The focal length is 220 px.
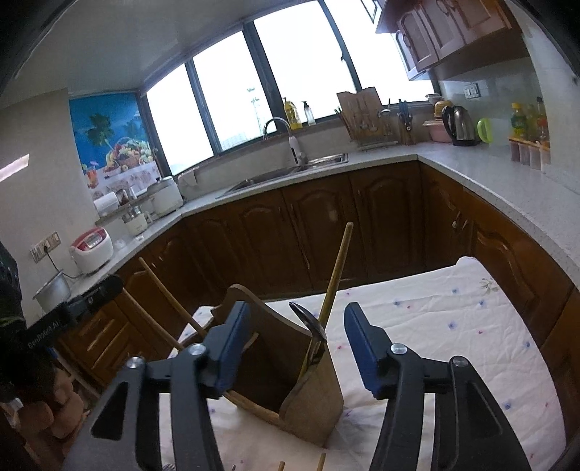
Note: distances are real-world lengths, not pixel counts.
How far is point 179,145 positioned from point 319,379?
2048mm

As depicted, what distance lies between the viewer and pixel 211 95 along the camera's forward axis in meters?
1.37

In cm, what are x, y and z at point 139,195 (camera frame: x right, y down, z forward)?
(-119.7, -41.3, 139.7)

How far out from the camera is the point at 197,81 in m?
1.30

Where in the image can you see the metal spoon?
[314,328]

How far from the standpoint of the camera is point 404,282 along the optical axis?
33.2cm

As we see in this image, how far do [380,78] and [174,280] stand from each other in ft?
6.05

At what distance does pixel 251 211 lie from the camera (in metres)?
1.10

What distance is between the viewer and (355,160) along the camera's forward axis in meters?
0.93

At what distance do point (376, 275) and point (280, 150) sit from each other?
98.5 centimetres

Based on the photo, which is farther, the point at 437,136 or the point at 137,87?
the point at 137,87

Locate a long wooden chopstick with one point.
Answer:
(337, 268)

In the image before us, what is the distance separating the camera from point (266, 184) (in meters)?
1.02

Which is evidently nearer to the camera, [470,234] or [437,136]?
[470,234]

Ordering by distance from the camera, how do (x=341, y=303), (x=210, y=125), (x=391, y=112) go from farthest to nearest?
(x=210, y=125) > (x=391, y=112) > (x=341, y=303)

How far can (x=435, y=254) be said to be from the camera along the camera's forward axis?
0.83m

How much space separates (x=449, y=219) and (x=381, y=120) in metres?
0.77

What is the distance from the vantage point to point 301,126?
1.28 meters

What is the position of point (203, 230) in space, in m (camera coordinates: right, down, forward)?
(-0.526, -0.105, 1.229)
